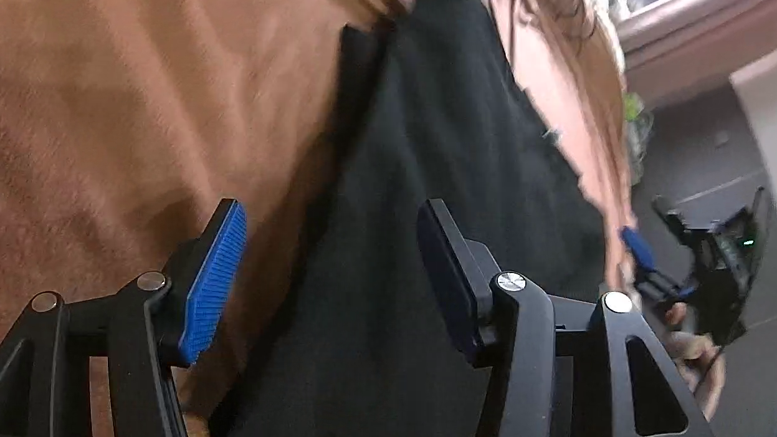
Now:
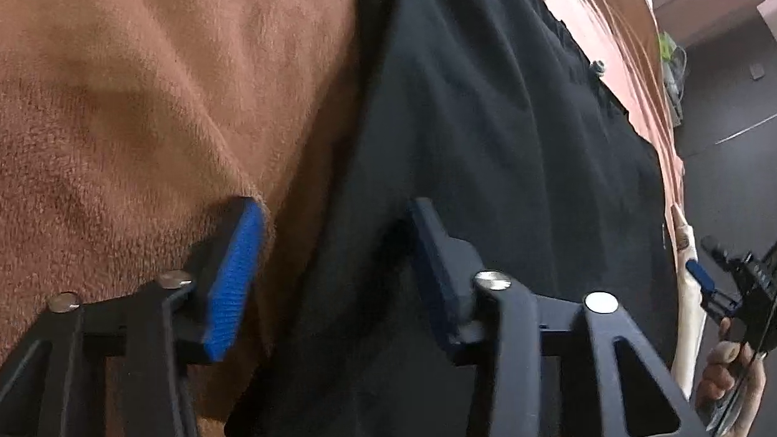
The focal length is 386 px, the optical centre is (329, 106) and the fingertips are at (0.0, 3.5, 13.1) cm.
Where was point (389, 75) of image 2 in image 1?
[367, 142]
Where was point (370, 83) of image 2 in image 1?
[344, 150]
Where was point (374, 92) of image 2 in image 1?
[351, 158]
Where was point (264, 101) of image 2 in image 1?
[252, 160]
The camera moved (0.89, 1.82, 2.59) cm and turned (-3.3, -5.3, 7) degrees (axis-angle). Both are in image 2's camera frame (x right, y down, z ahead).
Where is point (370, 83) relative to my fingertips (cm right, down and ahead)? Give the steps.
Same point in image 1: (344, 150)
Lens distortion: small
Without the rotation = (344, 150) rotated by (3.3, 5.3, -7) degrees = (384, 124)
Shift in y = 124 − 83 = 41 px
Pixels from centre = 124 − 106 = 18 px
Depth = (focal length × move down − pixels from centre × move ahead) / shift = (386 × 1.82 − 18 × 2.59) / 41 = (702.52 − 46.62) / 41 = 655.9 / 41 = 16.0 cm
Right of the camera = (x − centre x) × depth / focal length = (370 − 329) × 16.0 / 386 = 1.7 cm
Down from the camera = (y − centre y) × depth / focal length = (83 − 106) × 16.0 / 386 = -1.0 cm
Offset = (right, down, depth) − fingertips = (1.7, -1.0, 16.0) − (0.0, 3.5, 13.1) = (1.7, -4.5, 2.9) cm
Between the fingers? no
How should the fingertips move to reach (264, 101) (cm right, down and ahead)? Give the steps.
Same point in image 1: (252, 160)
Lens distortion: small
Without the rotation = (252, 160) rotated by (3.3, 5.3, -7) degrees = (295, 144)
Shift in y = 144 − 101 = 43 px
Pixels from centre = 144 − 106 = 38 px
Depth = (focal length × move down − pixels from centre × move ahead) / shift = (386 × 1.82 − 38 × 2.59) / 43 = (702.52 − 98.42) / 43 = 604.1 / 43 = 14.0 cm
Right of the camera = (x − centre x) × depth / focal length = (264 − 329) × 14.0 / 386 = -2.4 cm
Down from the camera = (y − centre y) × depth / focal length = (101 − 106) × 14.0 / 386 = -0.2 cm
Offset = (right, down, depth) − fingertips = (-2.4, -0.2, 14.0) − (0.0, 3.5, 13.1) = (-2.4, -3.7, 0.9) cm
Between the fingers? no
